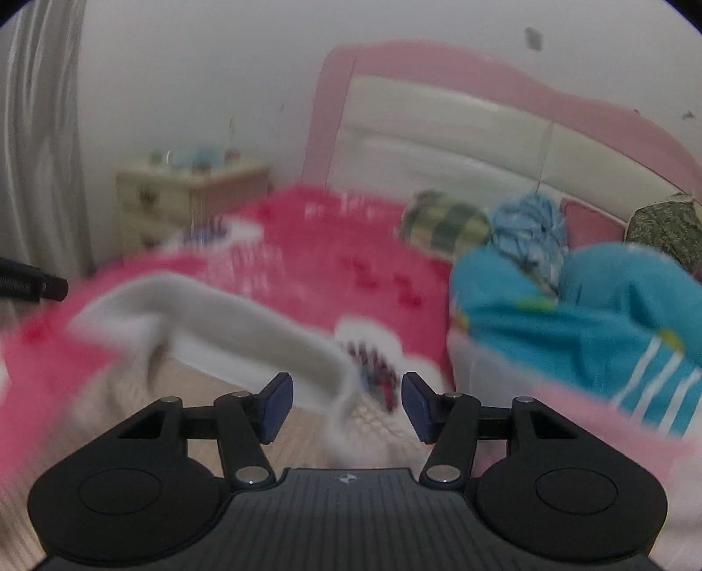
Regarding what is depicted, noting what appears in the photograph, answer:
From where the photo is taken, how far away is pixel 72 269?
940 mm

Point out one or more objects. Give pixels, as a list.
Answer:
- blurry white-and-cream garment (246, 325)

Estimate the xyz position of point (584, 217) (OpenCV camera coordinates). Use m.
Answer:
(0.644, -0.233, 0.698)

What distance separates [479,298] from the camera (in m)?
0.382

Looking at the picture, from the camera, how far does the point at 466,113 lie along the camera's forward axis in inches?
30.44

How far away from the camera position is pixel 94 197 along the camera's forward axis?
98.3cm

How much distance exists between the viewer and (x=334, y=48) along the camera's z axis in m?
0.826

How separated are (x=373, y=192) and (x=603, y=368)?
87.7 cm

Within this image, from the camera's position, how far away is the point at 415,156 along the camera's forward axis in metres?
0.873

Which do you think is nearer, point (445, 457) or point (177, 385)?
point (445, 457)

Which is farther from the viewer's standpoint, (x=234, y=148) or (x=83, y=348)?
(x=234, y=148)

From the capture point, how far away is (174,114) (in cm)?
101.3

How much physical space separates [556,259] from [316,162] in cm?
78.8

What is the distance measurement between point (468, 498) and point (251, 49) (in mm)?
1367

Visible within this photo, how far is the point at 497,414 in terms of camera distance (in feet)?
0.272

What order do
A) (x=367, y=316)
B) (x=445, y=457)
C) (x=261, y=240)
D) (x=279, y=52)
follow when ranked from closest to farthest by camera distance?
(x=445, y=457) < (x=367, y=316) < (x=261, y=240) < (x=279, y=52)

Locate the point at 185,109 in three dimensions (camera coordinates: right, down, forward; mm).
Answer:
(-664, -787, 1034)

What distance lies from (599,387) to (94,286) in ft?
2.215
